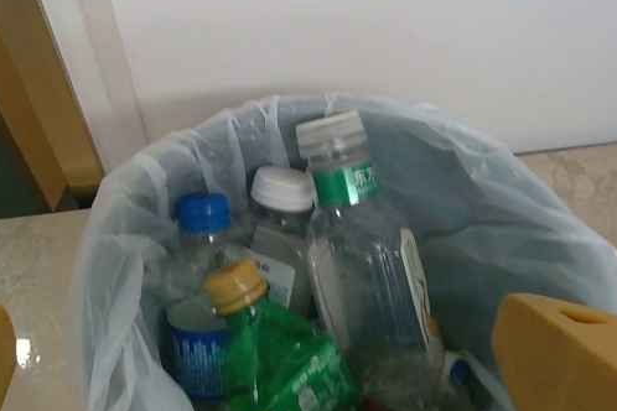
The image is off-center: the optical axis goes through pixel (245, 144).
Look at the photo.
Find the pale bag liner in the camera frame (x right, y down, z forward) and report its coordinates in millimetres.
-63, 39, 243
